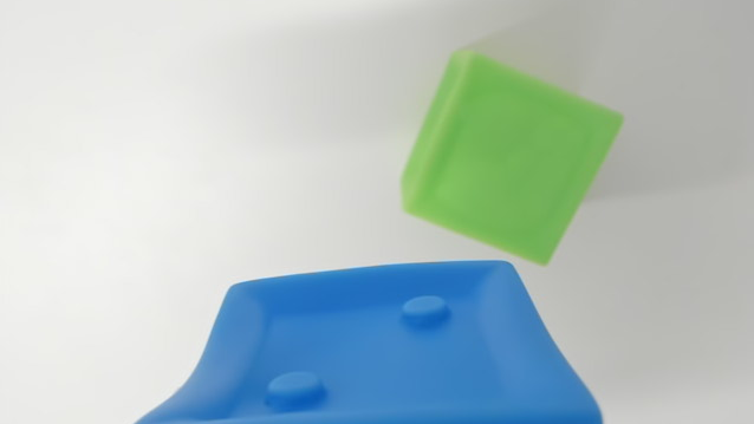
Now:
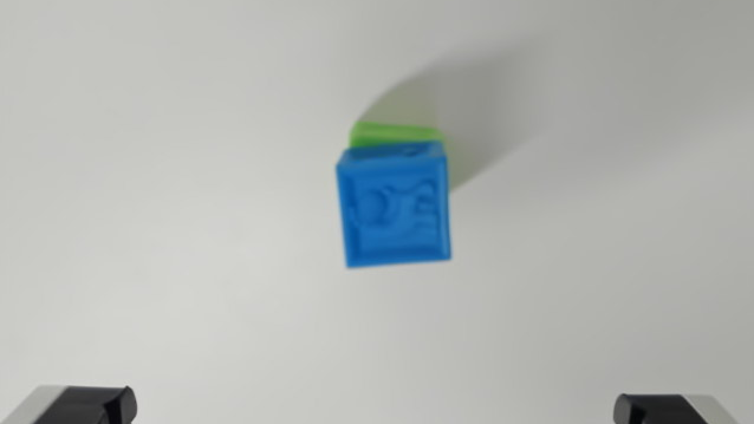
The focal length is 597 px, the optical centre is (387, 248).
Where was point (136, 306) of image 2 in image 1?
[6, 235]
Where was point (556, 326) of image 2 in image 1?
out of view
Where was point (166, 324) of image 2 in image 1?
[47, 277]
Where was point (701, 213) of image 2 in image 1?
out of view
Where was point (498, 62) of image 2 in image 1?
[709, 30]
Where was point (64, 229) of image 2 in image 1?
out of view
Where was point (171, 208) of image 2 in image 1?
[112, 95]
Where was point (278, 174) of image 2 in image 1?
[305, 95]
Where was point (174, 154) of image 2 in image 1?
[144, 6]
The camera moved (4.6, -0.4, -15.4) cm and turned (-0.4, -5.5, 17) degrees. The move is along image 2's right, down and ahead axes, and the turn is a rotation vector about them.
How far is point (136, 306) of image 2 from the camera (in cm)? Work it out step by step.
Same point in image 1: (6, 235)
Lens distortion: small
With the camera's turn undone = (6, 235) rotated by (0.4, 5.5, -17) degrees = (93, 330)
Disparity in x = 93 − 136 = -43 px
Pixels from centre = 93 − 387 = -294 px
Depth = (focal length × move right − pixels from centre × move ahead) / disparity = (597 × 4.6 − (-294) × (-15.4)) / (-43) = (2746.2 − 4527.6) / (-43) = -1781.4 / (-43) = 41.4 cm
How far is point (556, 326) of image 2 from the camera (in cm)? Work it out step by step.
Same point in image 1: out of view, so can't triangulate
Estimated depth ≈ 42.4 cm
